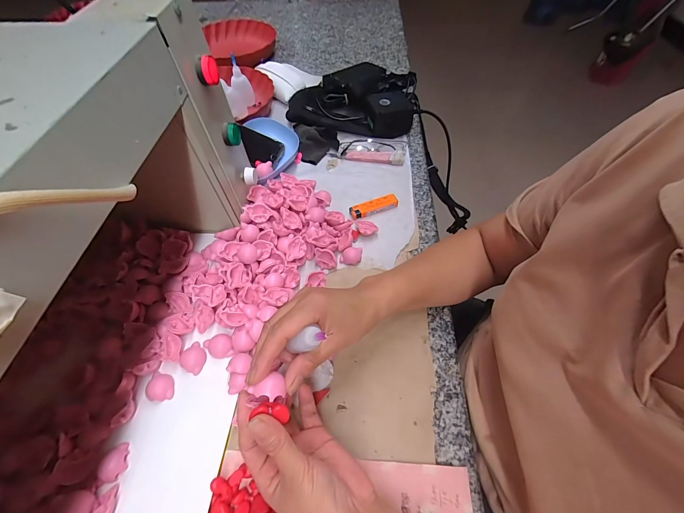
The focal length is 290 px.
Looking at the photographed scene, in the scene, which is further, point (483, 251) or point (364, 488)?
point (483, 251)

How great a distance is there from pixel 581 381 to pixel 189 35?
18.36 inches

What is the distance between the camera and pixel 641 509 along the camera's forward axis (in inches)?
6.57

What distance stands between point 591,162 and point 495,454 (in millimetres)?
288

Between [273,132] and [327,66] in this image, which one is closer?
[273,132]

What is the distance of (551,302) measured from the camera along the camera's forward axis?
0.24m

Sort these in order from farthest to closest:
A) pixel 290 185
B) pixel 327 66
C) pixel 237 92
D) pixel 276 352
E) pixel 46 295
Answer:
pixel 327 66, pixel 237 92, pixel 290 185, pixel 276 352, pixel 46 295

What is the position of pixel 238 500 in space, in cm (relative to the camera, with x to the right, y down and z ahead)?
(-9.9, 23.4, 28.0)

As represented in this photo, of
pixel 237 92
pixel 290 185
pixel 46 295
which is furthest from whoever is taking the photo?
pixel 237 92

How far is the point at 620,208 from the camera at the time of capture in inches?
8.09

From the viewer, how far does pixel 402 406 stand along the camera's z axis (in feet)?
1.08

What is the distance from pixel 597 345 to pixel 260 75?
778 millimetres

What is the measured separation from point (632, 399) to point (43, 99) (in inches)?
16.09

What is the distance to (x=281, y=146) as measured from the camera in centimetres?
55.6

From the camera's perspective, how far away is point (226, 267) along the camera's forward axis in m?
0.39

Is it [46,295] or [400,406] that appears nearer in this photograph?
[46,295]

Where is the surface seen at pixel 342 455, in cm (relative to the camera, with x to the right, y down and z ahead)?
(0.0, 18.0, 26.4)

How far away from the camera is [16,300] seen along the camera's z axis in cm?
15.0

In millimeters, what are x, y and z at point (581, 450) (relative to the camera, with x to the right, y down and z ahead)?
(169, 137, 206)

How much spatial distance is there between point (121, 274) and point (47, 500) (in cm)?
23.0

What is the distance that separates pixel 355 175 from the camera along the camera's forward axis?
545mm

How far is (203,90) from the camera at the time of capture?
33.2 cm

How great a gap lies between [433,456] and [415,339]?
0.403 ft
